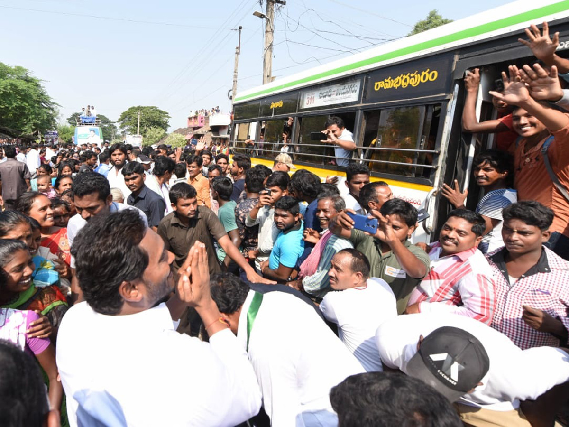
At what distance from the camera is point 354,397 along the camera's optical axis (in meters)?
1.01

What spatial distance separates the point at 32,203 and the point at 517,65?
186 inches

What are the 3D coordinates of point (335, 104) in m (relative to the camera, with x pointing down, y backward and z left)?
(-1.78, -6.00, -0.84)

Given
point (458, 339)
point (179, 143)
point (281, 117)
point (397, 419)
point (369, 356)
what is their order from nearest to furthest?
point (397, 419) < point (458, 339) < point (369, 356) < point (281, 117) < point (179, 143)

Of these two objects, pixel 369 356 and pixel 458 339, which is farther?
pixel 369 356

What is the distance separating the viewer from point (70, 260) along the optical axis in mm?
3141

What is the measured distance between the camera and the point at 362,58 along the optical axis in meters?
5.47

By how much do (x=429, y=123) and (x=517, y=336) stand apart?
2783mm

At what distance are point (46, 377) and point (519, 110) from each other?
3.96 meters

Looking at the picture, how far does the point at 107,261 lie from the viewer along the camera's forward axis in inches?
51.3

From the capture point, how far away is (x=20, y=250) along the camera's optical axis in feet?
6.60

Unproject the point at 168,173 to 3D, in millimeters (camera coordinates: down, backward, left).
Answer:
(-622, -5785, 1821)

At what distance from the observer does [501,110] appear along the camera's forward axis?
12.9ft

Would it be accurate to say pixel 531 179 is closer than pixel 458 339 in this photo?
No

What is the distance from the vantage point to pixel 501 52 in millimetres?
3498

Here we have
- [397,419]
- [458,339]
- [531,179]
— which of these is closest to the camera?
[397,419]

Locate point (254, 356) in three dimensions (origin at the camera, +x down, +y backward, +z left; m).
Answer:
(0.59, -1.53, 0.12)

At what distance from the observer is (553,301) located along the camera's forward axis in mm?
2152

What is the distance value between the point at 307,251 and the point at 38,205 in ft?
7.61

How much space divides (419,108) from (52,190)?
5.33 metres

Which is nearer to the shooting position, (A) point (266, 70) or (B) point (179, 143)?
(A) point (266, 70)

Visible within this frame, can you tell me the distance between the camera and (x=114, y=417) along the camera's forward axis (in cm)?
118

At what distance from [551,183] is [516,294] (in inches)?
47.4
